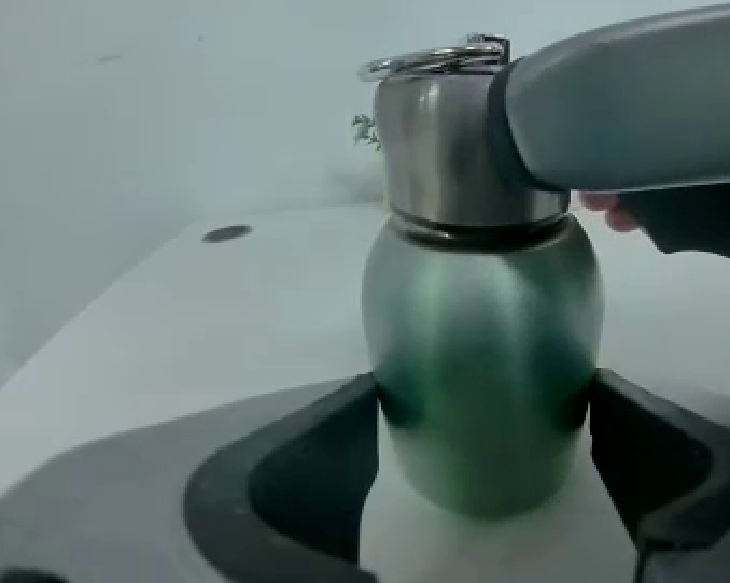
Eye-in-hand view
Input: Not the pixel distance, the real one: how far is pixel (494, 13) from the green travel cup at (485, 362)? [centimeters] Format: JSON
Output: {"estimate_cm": 58.5}
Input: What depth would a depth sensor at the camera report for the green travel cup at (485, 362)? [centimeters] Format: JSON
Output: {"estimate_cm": 6.7}
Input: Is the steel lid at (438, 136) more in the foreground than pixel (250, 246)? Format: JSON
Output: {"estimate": true}
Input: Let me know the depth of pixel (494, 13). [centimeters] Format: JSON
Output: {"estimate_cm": 37.9}
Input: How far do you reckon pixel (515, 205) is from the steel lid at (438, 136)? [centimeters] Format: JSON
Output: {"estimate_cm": 2.0}
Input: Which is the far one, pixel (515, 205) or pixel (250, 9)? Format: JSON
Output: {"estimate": "pixel (250, 9)"}
